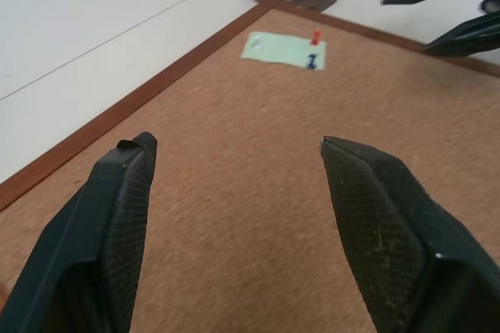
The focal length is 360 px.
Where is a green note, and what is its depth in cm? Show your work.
Location: (266, 47)
Endpoints: (246, 43), (324, 56)
Size in pixels = sqrt((324 - 246)^2 + (56 - 43)^2) = 79 px
Physical size ≈ 7.4 cm
Distance from the camera = focal length * physical size / size in pixels = 360 * 7.4 / 79 = 33.7 cm
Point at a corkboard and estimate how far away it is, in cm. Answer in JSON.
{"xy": [244, 256], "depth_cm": 19.0}
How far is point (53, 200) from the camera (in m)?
0.216
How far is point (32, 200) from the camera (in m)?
0.216
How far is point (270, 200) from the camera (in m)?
0.215
